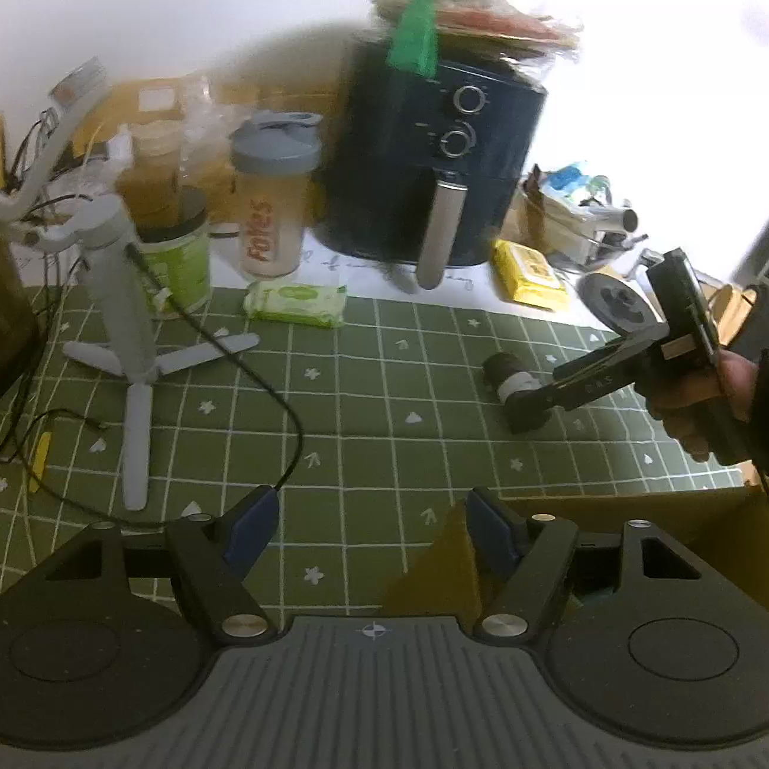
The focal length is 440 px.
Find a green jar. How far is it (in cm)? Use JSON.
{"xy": [179, 261], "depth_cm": 38.3}
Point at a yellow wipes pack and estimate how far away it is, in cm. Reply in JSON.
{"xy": [531, 275], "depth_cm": 55.2}
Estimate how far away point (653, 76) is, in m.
0.576
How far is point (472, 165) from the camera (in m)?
0.443
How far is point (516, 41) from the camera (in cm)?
29.8
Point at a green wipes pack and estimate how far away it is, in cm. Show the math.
Location: (296, 303)
Edge pixels: (244, 299), (343, 307)
Apparent size = √((343 - 244)² + (307 - 299)²) = 99 px
Actual size ≈ 10.8 cm
Depth = focal length · actual size / apparent size = 440 · 10.8 / 99 = 48.0 cm
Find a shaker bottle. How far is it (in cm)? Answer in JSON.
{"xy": [274, 196], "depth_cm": 39.5}
